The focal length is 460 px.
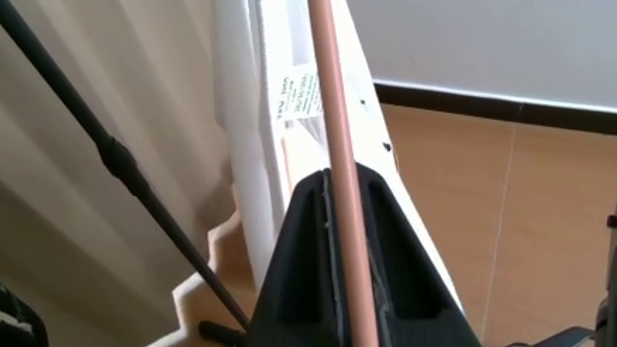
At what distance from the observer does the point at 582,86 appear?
1.36 metres

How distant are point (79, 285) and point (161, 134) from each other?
1.180 feet

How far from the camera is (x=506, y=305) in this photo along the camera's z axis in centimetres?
117.8

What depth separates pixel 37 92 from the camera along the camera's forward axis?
74.2 centimetres

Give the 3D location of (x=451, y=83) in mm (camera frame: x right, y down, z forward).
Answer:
(463, -289, 1513)

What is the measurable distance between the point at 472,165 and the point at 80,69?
1147 millimetres

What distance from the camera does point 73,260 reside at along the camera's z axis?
897 millimetres

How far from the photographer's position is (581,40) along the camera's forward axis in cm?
125.8

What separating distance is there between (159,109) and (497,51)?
3.206ft

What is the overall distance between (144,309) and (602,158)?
1.39m

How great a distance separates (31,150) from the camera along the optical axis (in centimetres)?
76.4

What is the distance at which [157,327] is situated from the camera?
1.20m

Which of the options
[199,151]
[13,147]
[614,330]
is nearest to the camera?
[614,330]

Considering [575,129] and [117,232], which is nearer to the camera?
[117,232]

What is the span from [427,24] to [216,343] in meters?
1.09

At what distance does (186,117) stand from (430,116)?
0.91 m

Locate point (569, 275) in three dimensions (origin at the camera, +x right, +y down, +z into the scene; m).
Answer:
(0.689, 0.271, 1.194)

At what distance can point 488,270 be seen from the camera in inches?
49.12

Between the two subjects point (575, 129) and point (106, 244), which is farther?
point (575, 129)

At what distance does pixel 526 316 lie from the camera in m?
1.15

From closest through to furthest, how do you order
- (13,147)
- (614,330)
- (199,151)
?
(614,330) → (13,147) → (199,151)

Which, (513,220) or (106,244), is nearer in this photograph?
(106,244)

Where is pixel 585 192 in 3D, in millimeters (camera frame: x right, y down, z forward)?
(806, 57, 1335)
